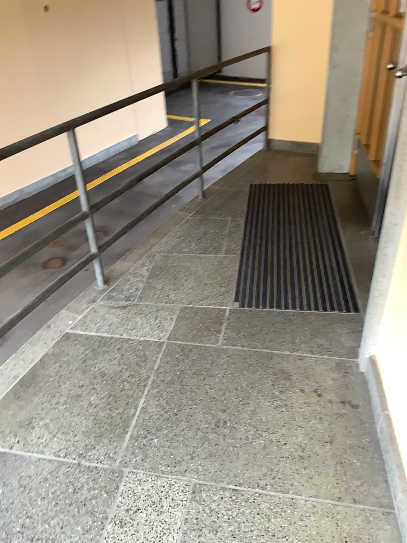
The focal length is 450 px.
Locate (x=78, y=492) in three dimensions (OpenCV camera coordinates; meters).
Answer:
(-0.43, 0.78, 1.54)

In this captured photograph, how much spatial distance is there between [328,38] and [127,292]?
2.60 meters

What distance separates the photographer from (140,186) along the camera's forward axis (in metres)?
2.88

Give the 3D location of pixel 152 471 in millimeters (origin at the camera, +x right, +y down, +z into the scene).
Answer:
(-177, 728, 1593)

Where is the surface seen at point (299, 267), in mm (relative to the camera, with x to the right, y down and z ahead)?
(579, 10, 2699)

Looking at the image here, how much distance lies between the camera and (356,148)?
3.66 meters

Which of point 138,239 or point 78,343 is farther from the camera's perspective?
point 138,239

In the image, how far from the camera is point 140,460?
163cm

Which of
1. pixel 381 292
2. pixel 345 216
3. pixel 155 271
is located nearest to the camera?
pixel 381 292

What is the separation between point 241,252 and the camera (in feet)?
9.48

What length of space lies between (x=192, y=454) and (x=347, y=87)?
122 inches

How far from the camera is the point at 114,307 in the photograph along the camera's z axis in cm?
246

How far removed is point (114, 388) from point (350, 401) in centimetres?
99

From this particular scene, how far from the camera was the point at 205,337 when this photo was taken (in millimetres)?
2205

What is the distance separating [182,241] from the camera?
3053 mm

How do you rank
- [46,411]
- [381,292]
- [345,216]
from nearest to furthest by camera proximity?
[381,292]
[46,411]
[345,216]

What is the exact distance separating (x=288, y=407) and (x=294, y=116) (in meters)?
3.30

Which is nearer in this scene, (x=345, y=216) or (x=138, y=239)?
(x=138, y=239)

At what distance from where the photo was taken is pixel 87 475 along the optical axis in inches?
62.7

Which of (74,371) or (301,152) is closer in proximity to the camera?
(74,371)

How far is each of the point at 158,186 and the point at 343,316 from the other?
1504 mm

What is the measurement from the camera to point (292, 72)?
4164 millimetres

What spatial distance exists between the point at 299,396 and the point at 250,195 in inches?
81.3
